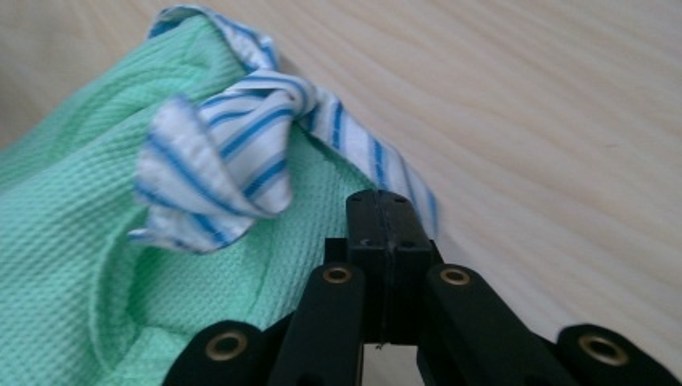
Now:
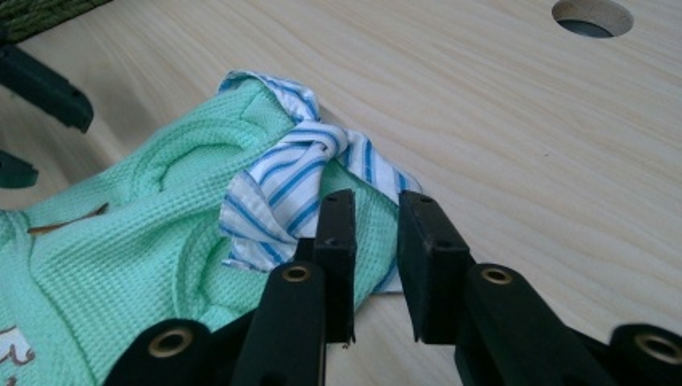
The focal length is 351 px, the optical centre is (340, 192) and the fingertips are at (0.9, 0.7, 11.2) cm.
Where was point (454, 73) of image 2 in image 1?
[496, 32]
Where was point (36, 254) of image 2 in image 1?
out of view
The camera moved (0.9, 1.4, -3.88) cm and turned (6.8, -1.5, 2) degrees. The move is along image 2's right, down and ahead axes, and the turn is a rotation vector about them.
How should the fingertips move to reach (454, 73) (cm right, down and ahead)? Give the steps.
In image 1: (496, 32)
Lens distortion: small
With the camera's turn undone = (496, 32) rotated by (-6.8, 1.5, -2) degrees = (495, 73)
Disparity in x = 495 - 454 = 41 px
Pixels from centre = 495 - 340 = 155 px
Depth = (focal length × move right - pixels from centre × move ahead) / disparity = (351 × 0.9 - 155 × (-3.88)) / 41 = (315.9 - (-601.4)) / 41 = 917.3 / 41 = 22.4 cm
Right of the camera = (x - centre x) × depth / focal length = (454 - 340) × 22.4 / 351 = 7.3 cm
Down from the camera = (y - centre y) × depth / focal length = (73 - 192) × 22.4 / 351 = -7.6 cm
Offset = (right, down, depth) - fingertips = (7.3, -7.6, 22.4) - (0.9, 0.7, 11.2) = (6.4, -8.3, 11.2) cm
Between the fingers? no
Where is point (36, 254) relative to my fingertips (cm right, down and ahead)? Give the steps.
In image 1: out of view, so can't triangulate
Depth ≈ 15.5 cm
Right of the camera ≈ -13.6 cm
Down from the camera ≈ 2.8 cm
Offset = (right, down, depth) - fingertips = (-13.6, 2.8, 15.5) - (0.9, 0.7, 11.2) = (-14.5, 2.1, 4.3) cm
Between the fingers? no
